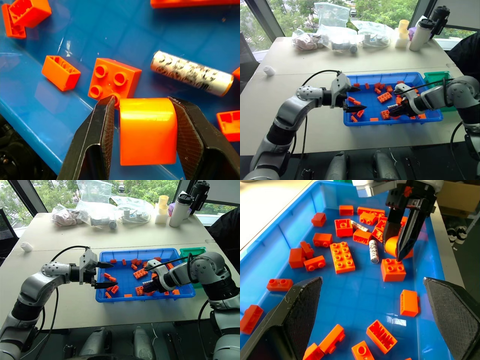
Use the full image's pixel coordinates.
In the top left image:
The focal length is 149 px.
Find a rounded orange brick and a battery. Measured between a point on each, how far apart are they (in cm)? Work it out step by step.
Rounded orange brick: pixel (148, 131), depth: about 8.2 cm
Battery: pixel (191, 73), depth: about 9.5 cm
Difference in the image plane: about 4.6 cm
Depth difference = 9.5 - 8.2 = 1.3 cm
Straight-line distance = sqrt(difference in the image plane^2 + depth difference^2) = sqrt(4.6^2 + 1.3^2) = 4.8 cm
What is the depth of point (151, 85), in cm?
12.1
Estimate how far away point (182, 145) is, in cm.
7.5
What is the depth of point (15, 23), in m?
0.143
